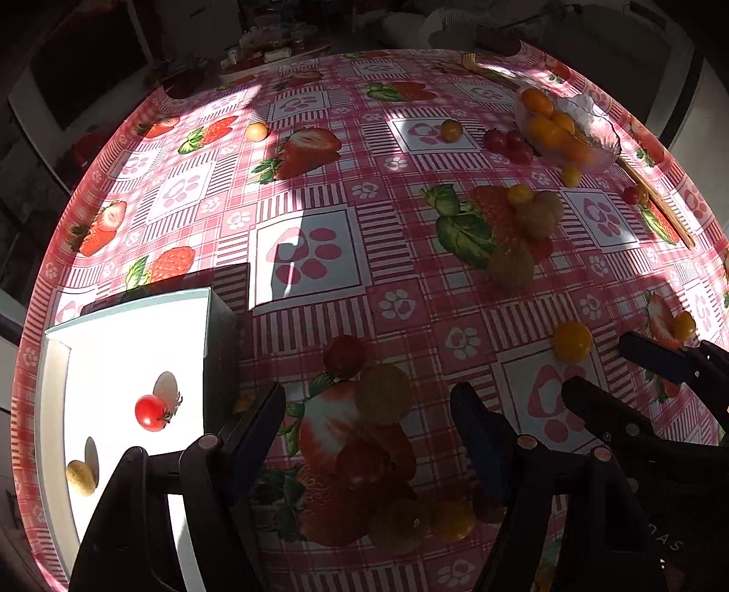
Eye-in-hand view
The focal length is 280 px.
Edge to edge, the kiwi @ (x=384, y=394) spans 2.4 cm.
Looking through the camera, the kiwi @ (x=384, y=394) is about 11.1 cm away.
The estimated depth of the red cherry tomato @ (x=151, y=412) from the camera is 11.0 cm.
